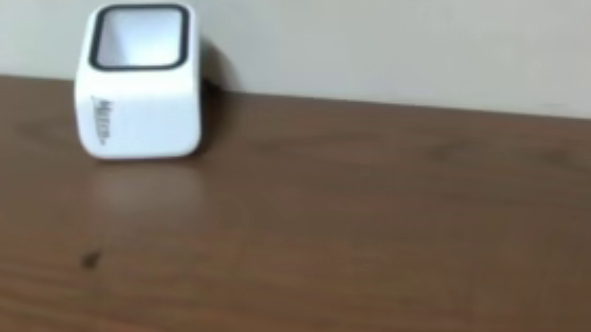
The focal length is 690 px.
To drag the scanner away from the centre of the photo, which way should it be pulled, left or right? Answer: left
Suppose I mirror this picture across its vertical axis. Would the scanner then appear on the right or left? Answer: right
